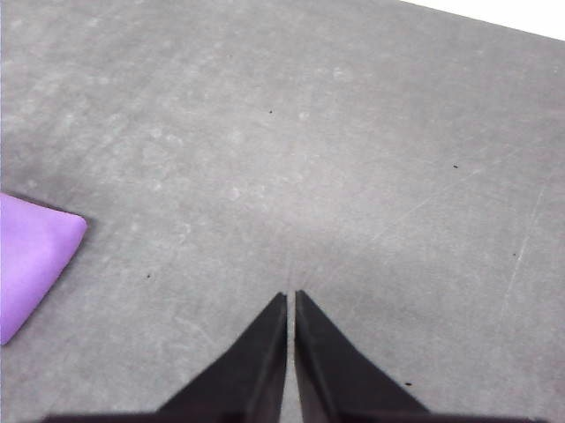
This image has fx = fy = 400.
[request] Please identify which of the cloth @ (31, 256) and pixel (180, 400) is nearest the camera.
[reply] pixel (180, 400)
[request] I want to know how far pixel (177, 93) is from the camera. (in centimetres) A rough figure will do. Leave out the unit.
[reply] 50
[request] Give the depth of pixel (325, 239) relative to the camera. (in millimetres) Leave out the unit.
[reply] 405
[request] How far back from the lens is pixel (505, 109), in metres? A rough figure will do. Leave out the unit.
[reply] 0.51
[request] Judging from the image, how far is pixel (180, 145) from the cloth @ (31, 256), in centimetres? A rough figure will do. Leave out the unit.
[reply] 18
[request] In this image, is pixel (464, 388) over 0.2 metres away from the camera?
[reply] Yes
